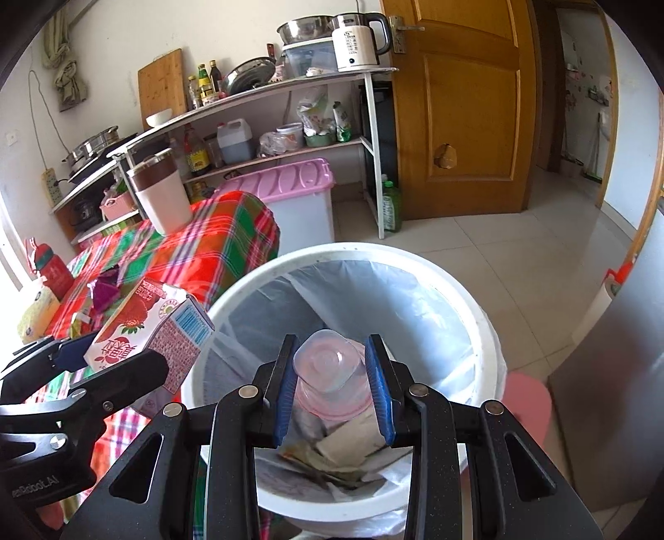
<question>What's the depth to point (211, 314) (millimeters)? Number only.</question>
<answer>215</answer>
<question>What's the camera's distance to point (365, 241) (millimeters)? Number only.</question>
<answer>1103</answer>
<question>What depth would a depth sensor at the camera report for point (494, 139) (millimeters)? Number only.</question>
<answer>880</answer>
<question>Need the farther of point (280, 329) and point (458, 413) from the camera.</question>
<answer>point (280, 329)</answer>
